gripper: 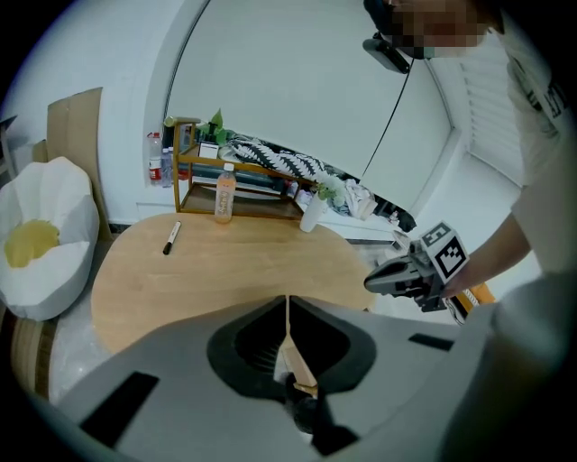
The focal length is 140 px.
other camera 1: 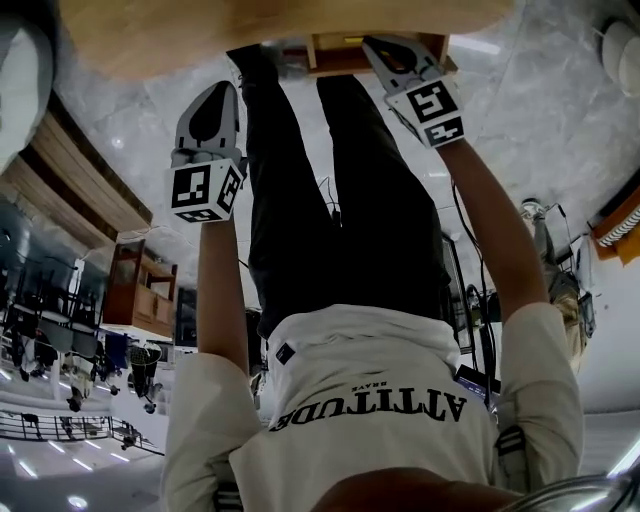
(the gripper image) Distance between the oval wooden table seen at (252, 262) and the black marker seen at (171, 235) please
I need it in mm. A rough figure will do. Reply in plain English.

That's roughly 273 mm.

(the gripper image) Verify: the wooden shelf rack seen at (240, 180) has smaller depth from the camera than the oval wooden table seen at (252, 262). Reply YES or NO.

NO

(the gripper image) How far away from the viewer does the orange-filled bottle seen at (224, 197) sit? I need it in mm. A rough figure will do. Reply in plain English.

About 435 mm.

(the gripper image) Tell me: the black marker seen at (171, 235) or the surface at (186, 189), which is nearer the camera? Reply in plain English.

Should be the black marker seen at (171, 235).

